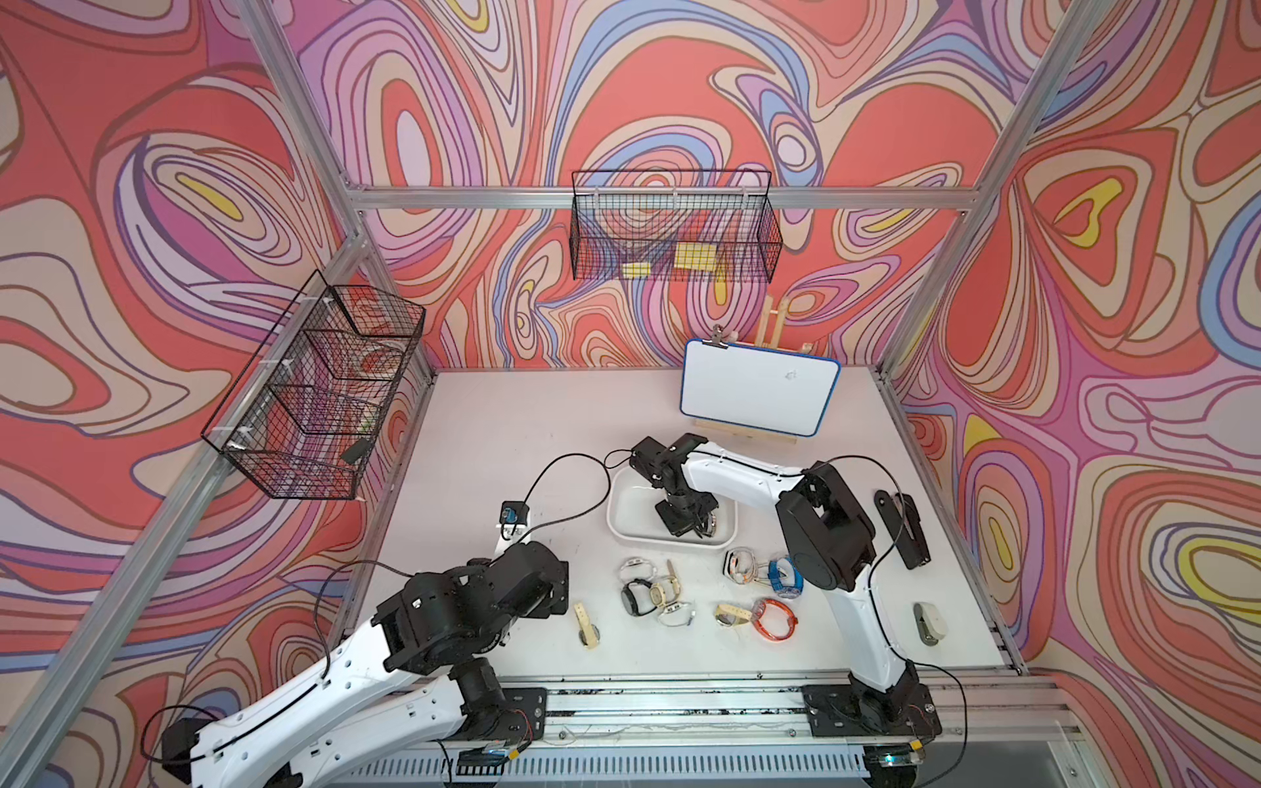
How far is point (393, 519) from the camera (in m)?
0.97
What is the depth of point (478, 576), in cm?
51.5
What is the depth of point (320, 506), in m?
0.86
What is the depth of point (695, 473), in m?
0.69
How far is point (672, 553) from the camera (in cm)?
90.8
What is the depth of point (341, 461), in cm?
74.5
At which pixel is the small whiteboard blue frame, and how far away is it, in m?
(710, 376), 1.010 m
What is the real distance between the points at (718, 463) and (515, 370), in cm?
75.0
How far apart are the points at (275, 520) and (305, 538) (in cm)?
8.6
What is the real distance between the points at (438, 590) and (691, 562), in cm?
53.1
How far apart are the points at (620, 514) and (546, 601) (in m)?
0.45
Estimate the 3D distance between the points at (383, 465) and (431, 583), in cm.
67.9
